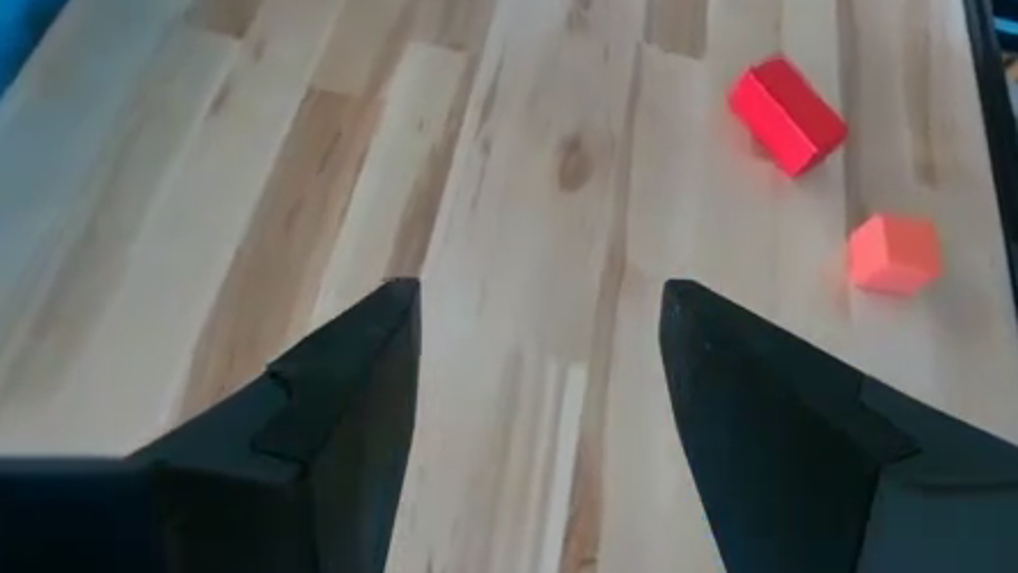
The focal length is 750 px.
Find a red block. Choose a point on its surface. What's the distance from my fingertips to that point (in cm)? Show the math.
Where the fingertips would meet: pixel (555, 317), depth ≈ 11.0 cm
Red block: pixel (794, 124), depth ≈ 40.7 cm
Forward = object depth − fingertip depth = 40.7 − 11.0 = 29.7 cm
Right of the fingertips ≈ 15.9 cm
Down from the fingertips ≈ -5.4 cm
Total distance = √(forward² + right² + down²) = √(29.7² + 15.9² + (-5.4)²) = 34.1 cm
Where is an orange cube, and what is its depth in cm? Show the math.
Pixel: (890, 241)
Opposite edges: (895, 216), (895, 294)
Size in pixels = 294 − 216 = 78 px
Actual size ≈ 4.2 cm
Depth = focal length × actual size / size in pixels = 750 × 4.2 / 78 = 40.4 cm
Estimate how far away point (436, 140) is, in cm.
40.3
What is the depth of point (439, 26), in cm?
44.3
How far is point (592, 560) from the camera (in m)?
0.31
